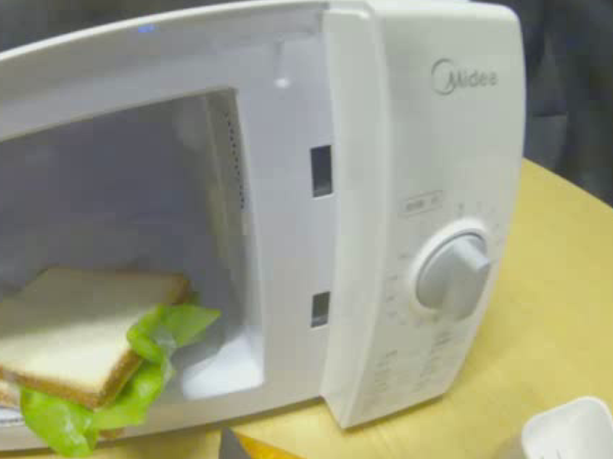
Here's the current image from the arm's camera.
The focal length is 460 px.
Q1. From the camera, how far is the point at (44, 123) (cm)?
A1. Around 13.6 cm.

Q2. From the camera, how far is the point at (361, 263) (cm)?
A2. Around 19.7 cm.

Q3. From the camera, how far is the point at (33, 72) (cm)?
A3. Around 12.6 cm.

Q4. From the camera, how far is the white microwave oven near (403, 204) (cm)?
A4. Around 17.5 cm.

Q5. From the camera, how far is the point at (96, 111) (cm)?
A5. Around 14.3 cm.

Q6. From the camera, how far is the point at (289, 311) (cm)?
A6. Around 22.6 cm.

